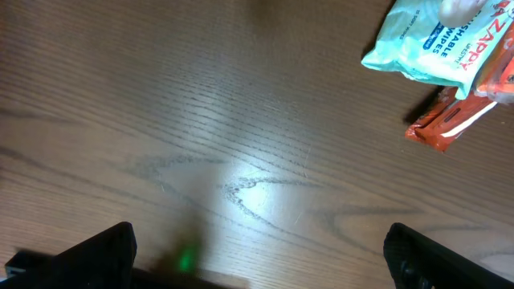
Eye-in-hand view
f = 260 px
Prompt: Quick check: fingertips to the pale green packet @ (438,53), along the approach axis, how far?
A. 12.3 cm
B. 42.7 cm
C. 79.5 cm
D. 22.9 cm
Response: A

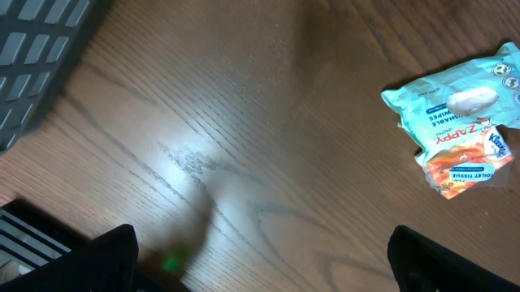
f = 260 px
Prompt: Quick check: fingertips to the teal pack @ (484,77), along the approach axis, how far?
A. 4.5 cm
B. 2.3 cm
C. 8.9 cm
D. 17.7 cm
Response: D

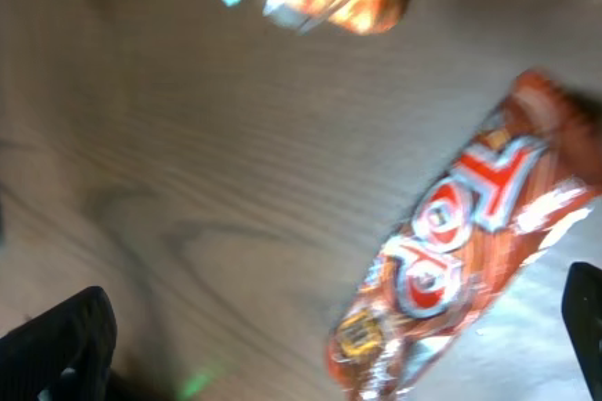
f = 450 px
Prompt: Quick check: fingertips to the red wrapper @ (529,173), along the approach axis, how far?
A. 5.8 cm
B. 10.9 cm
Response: A

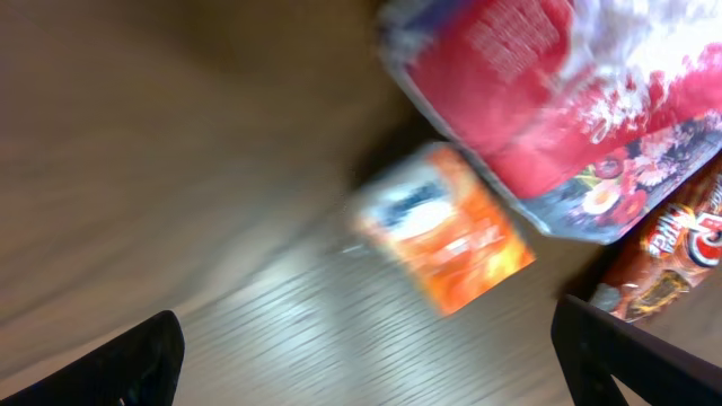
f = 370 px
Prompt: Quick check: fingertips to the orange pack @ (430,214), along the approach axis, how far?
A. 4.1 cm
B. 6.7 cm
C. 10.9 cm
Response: B

